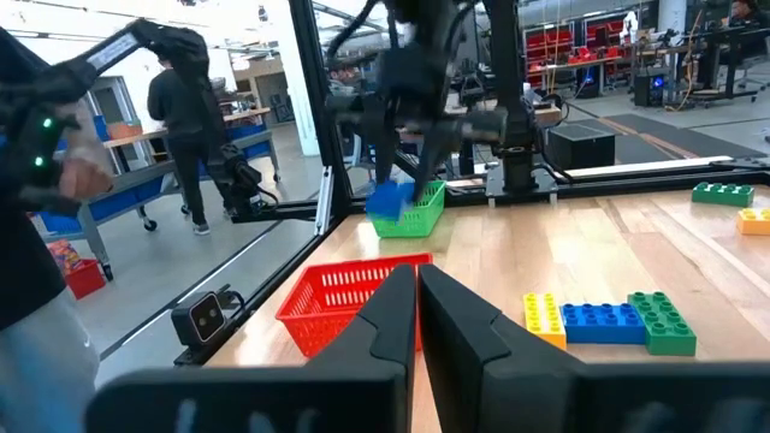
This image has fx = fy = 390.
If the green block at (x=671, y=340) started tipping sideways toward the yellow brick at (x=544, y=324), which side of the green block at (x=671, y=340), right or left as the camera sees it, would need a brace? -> left
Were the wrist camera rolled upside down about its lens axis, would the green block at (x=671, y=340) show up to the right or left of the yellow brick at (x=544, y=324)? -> left
